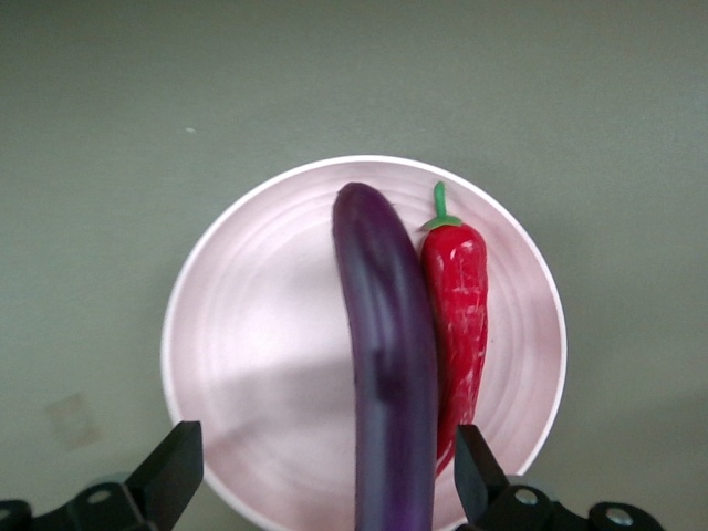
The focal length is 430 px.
[request] For the fingers to point straight at the eggplant at pixel (386, 365), how much horizontal and vertical travel is needed? Answer in inches. Roughly is fine. Number only. Count left and down as positive.
[reply] -1, -1
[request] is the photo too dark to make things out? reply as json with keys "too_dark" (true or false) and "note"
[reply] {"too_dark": false, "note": "the light is a bit dim and soft, but everything is easy to make out"}
[request] To have my jaws aim straight at the chili at pixel (456, 321), which way in my camera view: up or down?
[reply] up
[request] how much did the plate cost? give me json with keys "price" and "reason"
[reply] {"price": null, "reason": "can't tell, the photo doesn't show what the plate cost"}
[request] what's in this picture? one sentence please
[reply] a purple eggplant and a red chili with a green stem lie side by side on a pale pink plate on a grey-green surface, with two black gripper fingers at the bottom edge.
